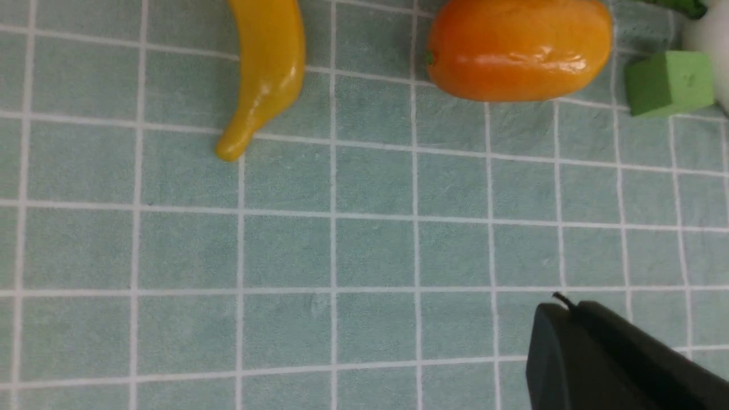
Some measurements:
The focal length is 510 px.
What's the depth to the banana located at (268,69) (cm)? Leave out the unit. 25.0
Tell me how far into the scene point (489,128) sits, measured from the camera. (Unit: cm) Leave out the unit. 32.1
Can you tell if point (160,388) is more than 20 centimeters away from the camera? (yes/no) Yes.
